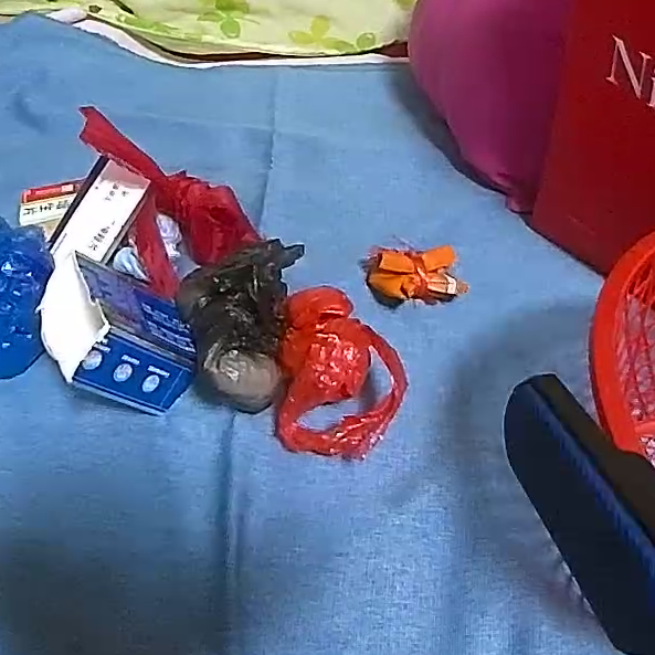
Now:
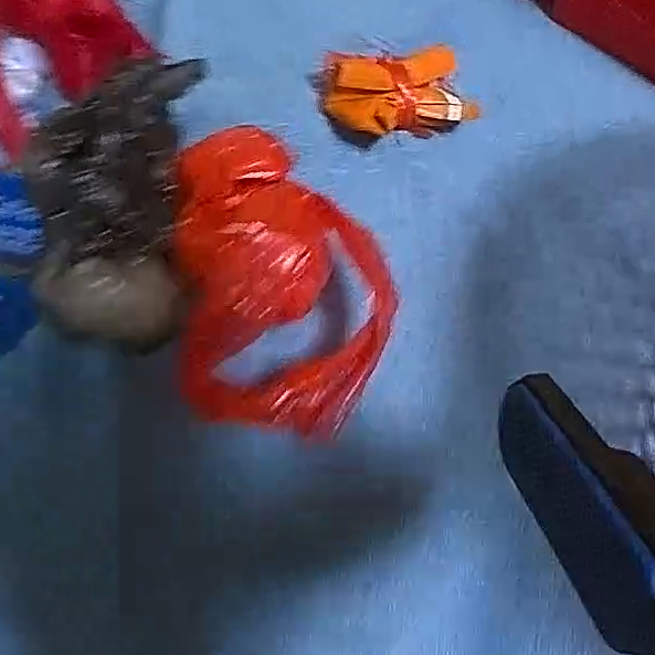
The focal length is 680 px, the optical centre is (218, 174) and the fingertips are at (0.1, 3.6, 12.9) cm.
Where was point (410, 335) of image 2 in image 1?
[414, 415]
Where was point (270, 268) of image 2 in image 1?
[339, 359]
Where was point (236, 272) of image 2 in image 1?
[320, 361]
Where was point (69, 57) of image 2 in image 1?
[205, 234]
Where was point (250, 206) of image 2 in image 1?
[328, 328]
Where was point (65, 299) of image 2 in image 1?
[221, 373]
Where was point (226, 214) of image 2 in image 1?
[315, 332]
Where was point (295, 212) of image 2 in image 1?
[354, 333]
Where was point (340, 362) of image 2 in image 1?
[372, 417]
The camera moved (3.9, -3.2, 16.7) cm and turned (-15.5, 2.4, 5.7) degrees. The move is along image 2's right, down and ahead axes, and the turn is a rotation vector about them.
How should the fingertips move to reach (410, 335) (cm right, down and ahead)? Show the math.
In image 1: (414, 415)
Lens distortion: too large to triangulate
Estimated depth ≈ 23.3 cm
Right of the camera ≈ 6.9 cm
Down from the camera ≈ 5.8 cm
Offset = (right, down, depth) - fingertips = (6.9, 5.8, 23.3) - (0.1, 3.6, 12.9) = (6.8, 2.2, 10.4) cm
Between the fingers? no
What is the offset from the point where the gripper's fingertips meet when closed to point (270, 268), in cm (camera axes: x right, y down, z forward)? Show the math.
In image 1: (339, 359)
Lens distortion: too large to triangulate
Estimated depth ≈ 20.5 cm
Right of the camera = (x - centre x) · depth / focal length = (270 - 218) · 20.5 / 680 = 1.6 cm
Down from the camera = (y - centre y) · depth / focal length = (268 - 174) · 20.5 / 680 = 2.8 cm
Offset = (right, down, depth) - fingertips = (1.6, 2.8, 20.5) - (0.1, 3.6, 12.9) = (1.5, -0.8, 7.6) cm
Between the fingers? no
